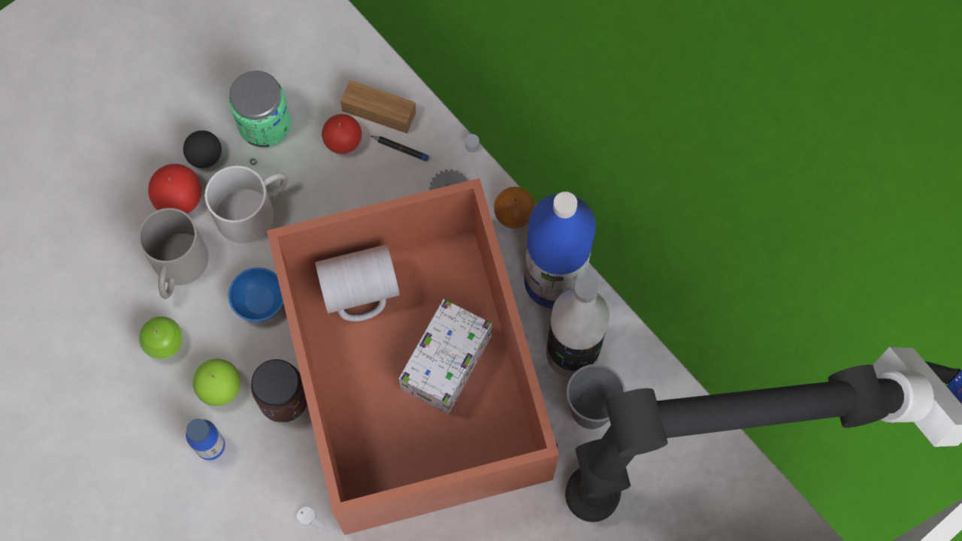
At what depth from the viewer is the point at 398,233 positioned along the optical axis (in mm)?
2174

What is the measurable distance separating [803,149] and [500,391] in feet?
3.553

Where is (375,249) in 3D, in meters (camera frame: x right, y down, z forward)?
(-0.149, -0.029, 2.141)

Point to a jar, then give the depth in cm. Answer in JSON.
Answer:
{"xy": [279, 391], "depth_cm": 207.1}

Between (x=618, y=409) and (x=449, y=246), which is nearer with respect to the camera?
(x=618, y=409)

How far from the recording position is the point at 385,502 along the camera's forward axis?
1.960 metres

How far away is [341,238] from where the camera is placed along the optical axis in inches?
84.02

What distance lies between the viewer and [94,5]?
236.9 centimetres

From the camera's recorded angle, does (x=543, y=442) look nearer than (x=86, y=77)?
Yes

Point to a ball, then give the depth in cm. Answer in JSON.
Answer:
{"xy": [202, 149], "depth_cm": 223.2}

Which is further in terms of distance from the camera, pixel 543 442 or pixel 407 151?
pixel 407 151

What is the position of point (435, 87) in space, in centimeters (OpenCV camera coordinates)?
(-9.0, -36.3, 301.3)

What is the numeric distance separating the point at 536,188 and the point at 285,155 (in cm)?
76.9

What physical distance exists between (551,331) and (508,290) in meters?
0.082

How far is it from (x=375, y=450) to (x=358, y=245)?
0.961ft

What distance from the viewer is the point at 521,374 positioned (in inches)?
81.63

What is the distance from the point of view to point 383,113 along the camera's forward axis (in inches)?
89.41

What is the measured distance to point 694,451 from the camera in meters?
2.142

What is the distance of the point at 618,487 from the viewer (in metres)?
1.914
